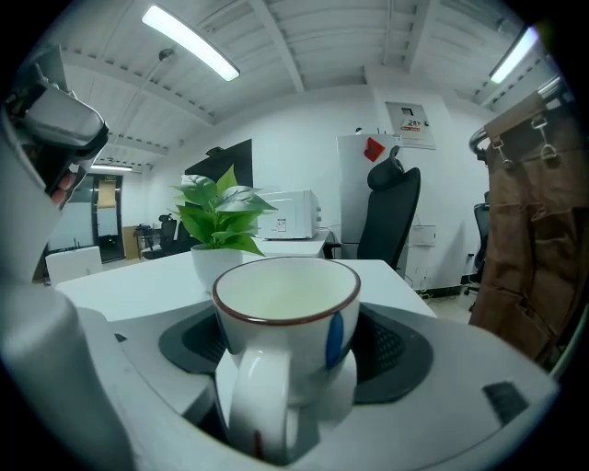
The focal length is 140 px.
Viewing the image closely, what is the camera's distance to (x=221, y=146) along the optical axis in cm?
193.0

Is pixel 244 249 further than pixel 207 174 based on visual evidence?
No

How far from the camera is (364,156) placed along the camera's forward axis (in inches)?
34.02

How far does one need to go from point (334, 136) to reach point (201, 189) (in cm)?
172.2

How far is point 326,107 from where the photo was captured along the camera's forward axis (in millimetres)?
1364

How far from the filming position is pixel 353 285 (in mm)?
63

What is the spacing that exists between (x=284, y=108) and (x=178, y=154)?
2.612 m

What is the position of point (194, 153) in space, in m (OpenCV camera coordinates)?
(-1.889, -1.580, 2.157)

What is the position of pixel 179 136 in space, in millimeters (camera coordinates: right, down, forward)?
(-2479, -2150, 2170)

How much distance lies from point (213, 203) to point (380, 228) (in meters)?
0.709

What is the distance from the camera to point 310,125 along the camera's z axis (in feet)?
4.793

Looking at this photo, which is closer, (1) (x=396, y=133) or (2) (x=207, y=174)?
(1) (x=396, y=133)

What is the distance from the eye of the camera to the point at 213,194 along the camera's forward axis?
20.2 cm

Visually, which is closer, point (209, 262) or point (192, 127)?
point (209, 262)

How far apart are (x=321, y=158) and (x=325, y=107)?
74.2 centimetres

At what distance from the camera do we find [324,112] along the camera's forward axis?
1383mm

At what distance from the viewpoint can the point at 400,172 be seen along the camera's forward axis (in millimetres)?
468
